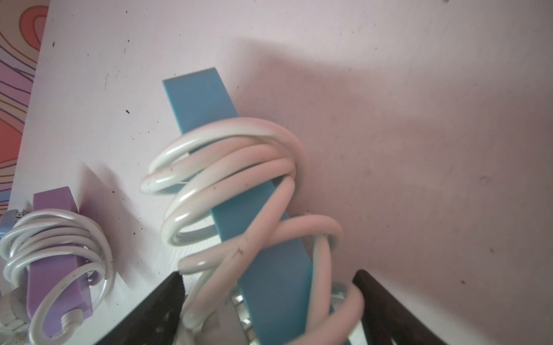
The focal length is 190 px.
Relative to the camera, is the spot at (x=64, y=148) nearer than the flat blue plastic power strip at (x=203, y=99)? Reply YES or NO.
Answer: NO.
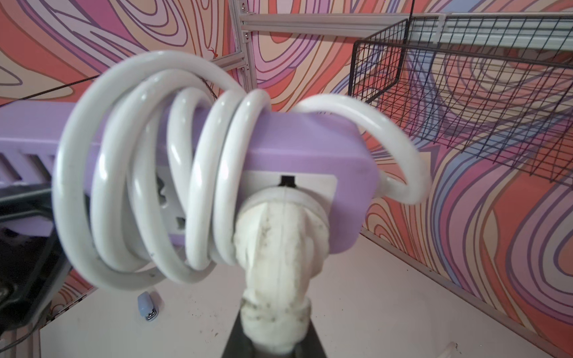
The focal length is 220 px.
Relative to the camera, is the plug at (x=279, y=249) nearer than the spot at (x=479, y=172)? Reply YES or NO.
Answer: YES.
